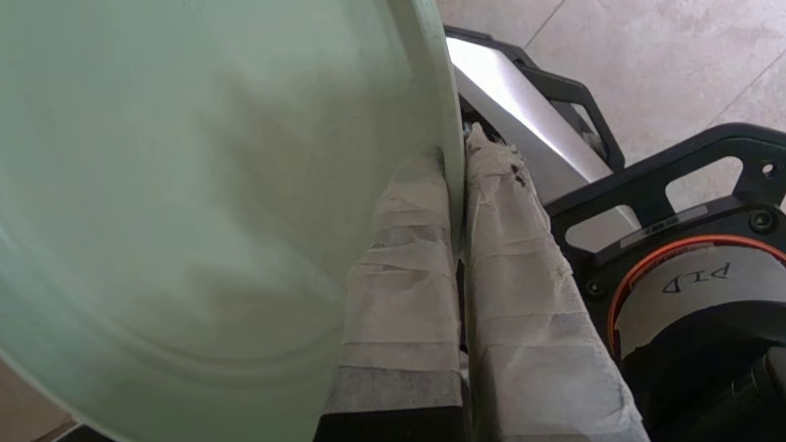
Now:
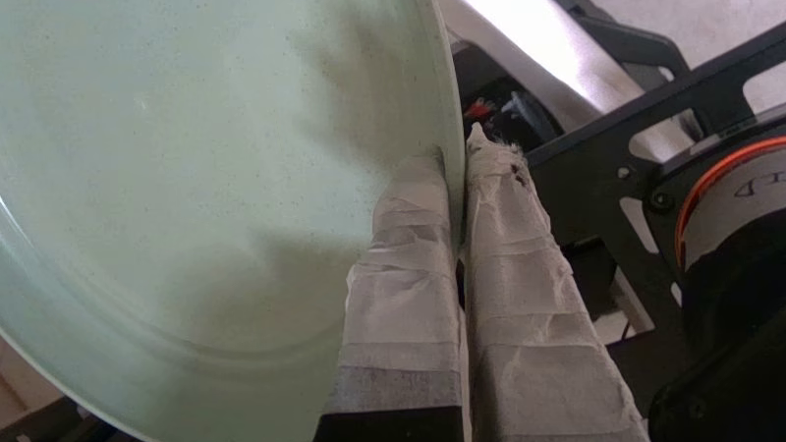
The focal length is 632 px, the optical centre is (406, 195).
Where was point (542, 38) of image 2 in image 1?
[495, 81]
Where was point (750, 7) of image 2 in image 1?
[638, 67]
